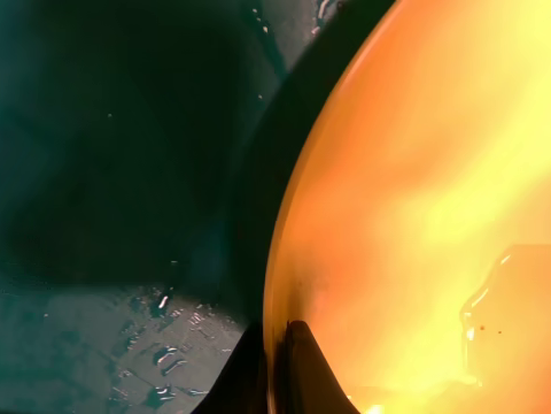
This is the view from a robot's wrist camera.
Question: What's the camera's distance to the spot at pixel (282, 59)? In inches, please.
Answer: 3.0 in.

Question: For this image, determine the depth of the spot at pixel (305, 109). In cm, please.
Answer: 8.1 cm.

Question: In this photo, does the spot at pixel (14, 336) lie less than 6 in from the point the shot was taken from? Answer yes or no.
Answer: Yes.

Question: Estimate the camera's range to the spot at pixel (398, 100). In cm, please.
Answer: 8.2 cm.

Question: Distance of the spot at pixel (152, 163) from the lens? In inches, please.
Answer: 3.2 in.

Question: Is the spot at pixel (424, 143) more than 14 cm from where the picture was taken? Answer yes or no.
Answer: No.

